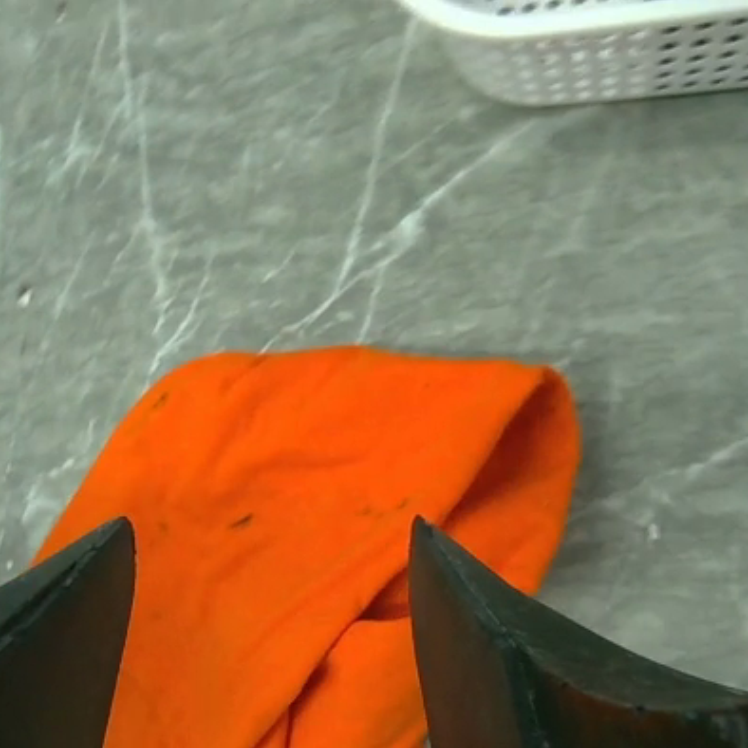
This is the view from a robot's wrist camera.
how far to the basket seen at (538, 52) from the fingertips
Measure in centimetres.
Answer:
26.4 centimeters
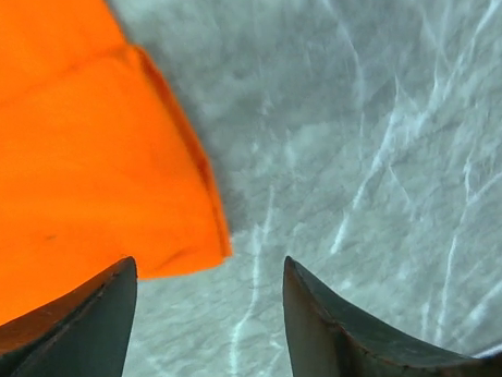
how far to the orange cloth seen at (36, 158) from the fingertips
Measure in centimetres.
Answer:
9.2 centimeters
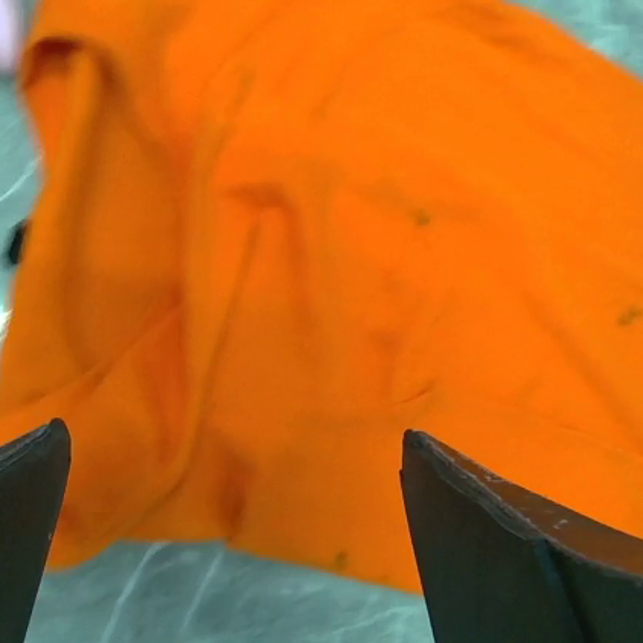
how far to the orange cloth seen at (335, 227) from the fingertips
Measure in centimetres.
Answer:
16.9 centimeters
